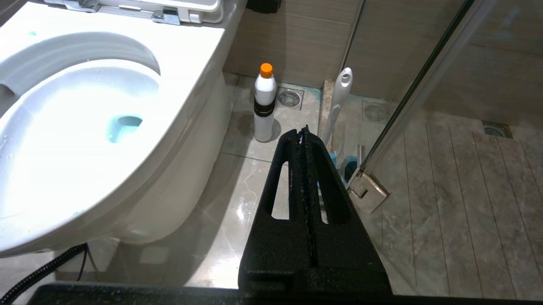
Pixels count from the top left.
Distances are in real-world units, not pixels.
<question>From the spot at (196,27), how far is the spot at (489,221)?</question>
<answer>91.9cm</answer>
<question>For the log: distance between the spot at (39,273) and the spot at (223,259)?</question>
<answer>44.7cm</answer>
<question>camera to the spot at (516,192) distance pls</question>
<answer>83.5cm</answer>
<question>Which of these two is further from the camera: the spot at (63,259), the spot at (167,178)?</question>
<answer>the spot at (63,259)</answer>
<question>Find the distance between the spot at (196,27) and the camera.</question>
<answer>54.1cm</answer>
